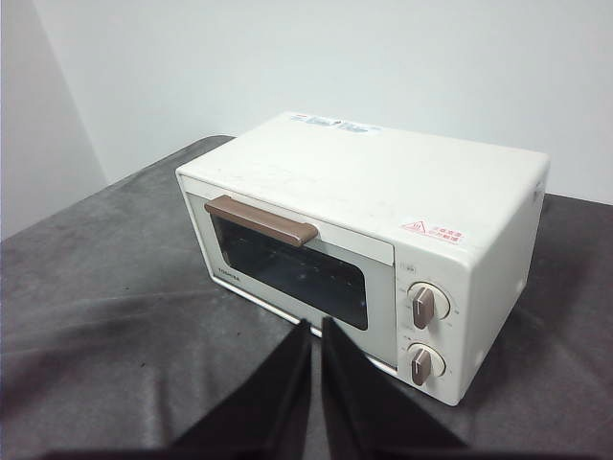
| deeper of the spot at pixel (167, 51) and the spot at pixel (189, 228) | spot at pixel (167, 51) |
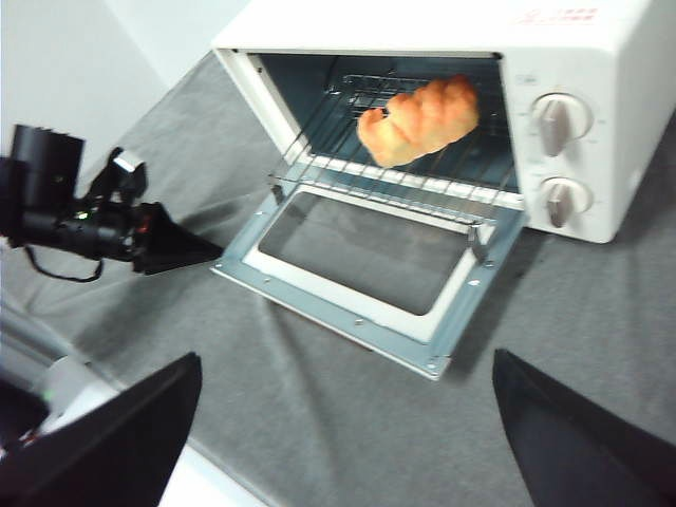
| deeper of the spot at pixel (221, 59) and the spot at pixel (540, 111) | spot at pixel (221, 59) |
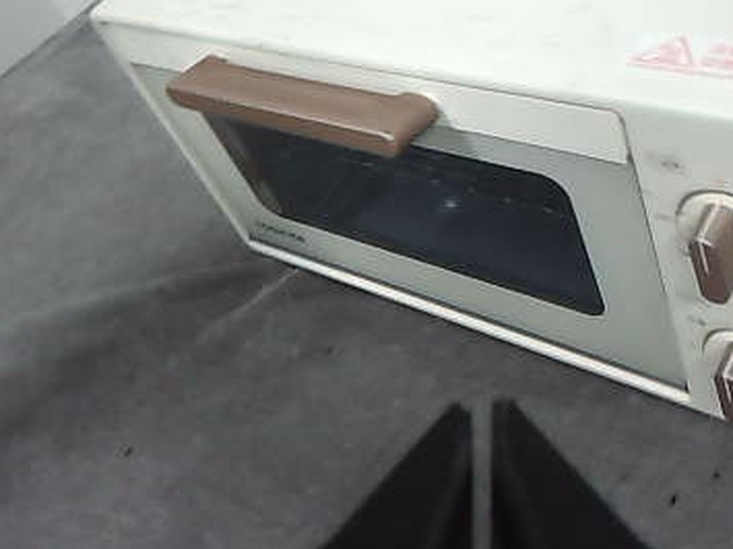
| deeper of the spot at pixel (403, 483) and the spot at pixel (674, 118) | spot at pixel (674, 118) |
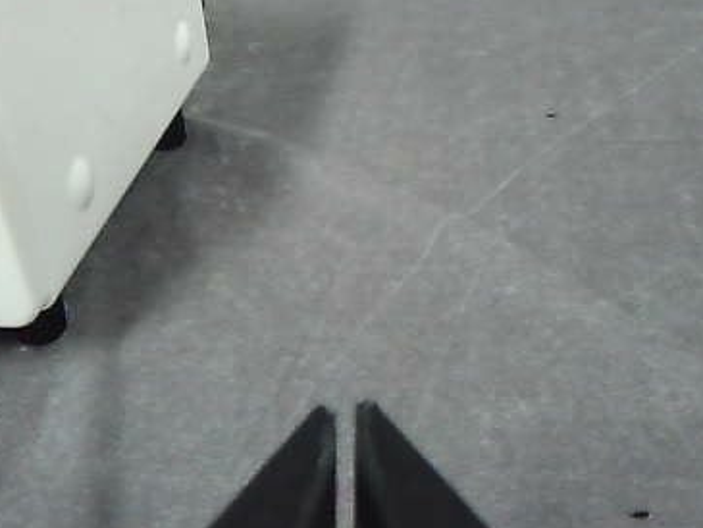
| deeper of the spot at pixel (555, 41) and the spot at pixel (470, 237) | spot at pixel (555, 41) |
